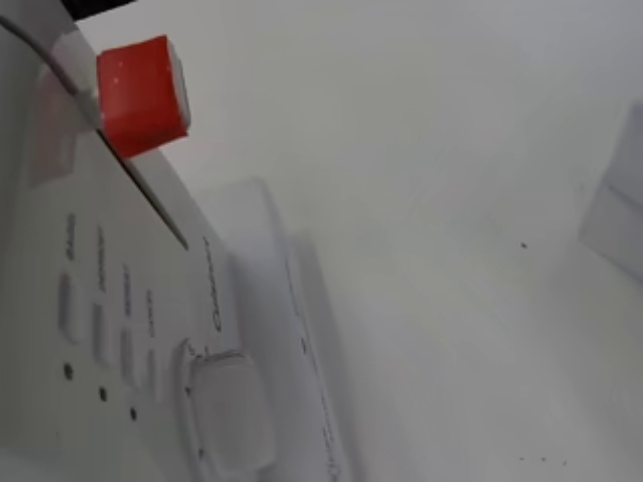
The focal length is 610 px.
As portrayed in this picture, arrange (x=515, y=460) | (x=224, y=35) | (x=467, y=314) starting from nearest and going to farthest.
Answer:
(x=515, y=460), (x=467, y=314), (x=224, y=35)

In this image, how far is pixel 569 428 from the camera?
0.281 metres

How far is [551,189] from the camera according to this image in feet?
1.159

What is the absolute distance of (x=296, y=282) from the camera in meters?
0.322

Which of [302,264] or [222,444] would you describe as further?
[302,264]

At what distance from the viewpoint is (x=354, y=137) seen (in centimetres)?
40.0

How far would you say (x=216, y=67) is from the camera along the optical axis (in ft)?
1.512

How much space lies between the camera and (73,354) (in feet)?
0.406

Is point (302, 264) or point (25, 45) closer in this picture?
point (25, 45)

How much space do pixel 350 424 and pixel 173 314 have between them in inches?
5.64

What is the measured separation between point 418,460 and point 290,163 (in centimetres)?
20.1

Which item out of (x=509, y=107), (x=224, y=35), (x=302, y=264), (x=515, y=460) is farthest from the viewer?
(x=224, y=35)

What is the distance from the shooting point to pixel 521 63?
1.349 ft

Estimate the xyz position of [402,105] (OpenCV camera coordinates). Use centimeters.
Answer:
(5.2, -9.1, 40.8)

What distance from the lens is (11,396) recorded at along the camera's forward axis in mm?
104

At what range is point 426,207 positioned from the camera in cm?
36.1

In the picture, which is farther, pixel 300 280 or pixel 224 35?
pixel 224 35

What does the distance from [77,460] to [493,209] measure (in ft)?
0.928

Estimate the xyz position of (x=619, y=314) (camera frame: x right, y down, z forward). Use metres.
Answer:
(0.147, 0.037, 0.307)

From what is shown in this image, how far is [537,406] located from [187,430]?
0.184 m

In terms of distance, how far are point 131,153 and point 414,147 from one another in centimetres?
25.5

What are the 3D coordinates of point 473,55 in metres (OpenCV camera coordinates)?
(0.102, -0.128, 0.423)
